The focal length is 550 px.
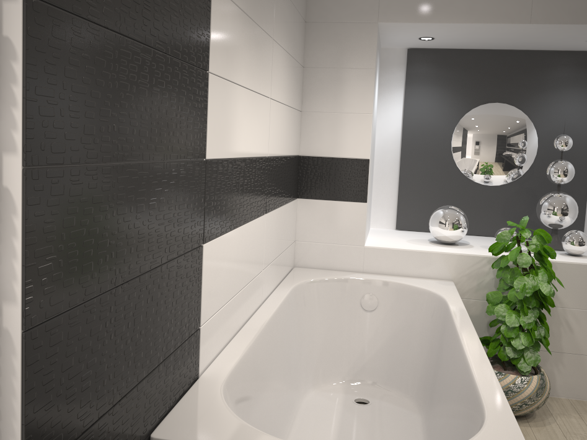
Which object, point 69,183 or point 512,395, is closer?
point 69,183

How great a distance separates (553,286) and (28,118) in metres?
3.22

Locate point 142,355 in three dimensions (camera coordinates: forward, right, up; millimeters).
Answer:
(1420, -386, -345)

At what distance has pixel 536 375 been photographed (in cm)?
306

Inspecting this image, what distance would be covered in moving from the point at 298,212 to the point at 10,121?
2.72 metres

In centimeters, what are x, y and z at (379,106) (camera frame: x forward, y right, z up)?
(422, 67, 88)

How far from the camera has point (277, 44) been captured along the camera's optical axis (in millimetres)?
2673

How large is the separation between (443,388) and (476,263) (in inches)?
41.8

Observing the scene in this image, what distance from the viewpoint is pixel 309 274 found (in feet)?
11.3

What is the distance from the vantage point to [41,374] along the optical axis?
3.29 feet

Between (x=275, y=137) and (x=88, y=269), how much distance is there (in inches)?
69.5

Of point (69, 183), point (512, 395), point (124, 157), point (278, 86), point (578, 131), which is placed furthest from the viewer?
point (578, 131)

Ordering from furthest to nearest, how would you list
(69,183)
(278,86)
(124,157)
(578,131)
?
(578,131) > (278,86) > (124,157) > (69,183)

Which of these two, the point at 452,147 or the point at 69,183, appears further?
the point at 452,147

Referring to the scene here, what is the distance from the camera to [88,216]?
1.11m

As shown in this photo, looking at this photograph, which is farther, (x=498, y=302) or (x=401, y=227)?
(x=401, y=227)

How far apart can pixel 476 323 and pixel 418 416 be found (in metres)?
0.76

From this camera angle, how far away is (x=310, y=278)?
3.32 m

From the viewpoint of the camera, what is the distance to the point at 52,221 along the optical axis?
100 centimetres

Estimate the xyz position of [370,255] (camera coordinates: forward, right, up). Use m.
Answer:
(3.52, 0.49, -0.22)

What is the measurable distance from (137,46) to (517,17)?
106 inches

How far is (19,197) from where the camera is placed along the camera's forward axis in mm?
915

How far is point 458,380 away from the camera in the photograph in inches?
88.6
